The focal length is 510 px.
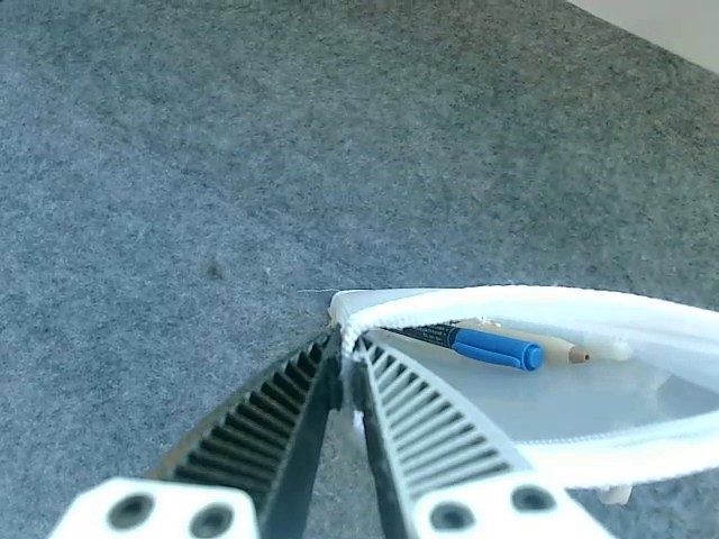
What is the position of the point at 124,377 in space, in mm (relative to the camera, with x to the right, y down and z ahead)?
(-134, 54, 291)

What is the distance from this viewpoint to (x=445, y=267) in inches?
12.84

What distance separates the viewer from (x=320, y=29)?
14.92 inches

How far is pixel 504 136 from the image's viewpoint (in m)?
0.361

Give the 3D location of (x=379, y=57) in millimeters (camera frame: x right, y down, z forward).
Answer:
(16, -167, 375)

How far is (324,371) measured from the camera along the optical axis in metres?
0.125

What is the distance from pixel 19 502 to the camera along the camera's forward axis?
27.0cm

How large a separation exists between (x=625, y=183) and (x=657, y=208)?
0.027m

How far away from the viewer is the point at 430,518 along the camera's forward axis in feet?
0.249

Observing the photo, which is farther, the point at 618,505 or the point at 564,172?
the point at 564,172

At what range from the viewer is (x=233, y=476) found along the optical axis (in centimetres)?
8.8

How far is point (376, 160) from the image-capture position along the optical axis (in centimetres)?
34.7

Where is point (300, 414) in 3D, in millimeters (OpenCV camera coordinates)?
(-12, 28, 107)

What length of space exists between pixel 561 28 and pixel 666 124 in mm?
108

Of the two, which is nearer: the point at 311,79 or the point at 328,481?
the point at 328,481

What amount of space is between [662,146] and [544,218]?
0.111 m

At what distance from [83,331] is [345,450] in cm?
16.8

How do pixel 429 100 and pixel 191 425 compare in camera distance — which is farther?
pixel 429 100

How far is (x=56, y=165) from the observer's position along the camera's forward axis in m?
0.330

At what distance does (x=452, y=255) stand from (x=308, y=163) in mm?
115

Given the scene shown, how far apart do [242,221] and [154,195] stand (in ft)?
0.194
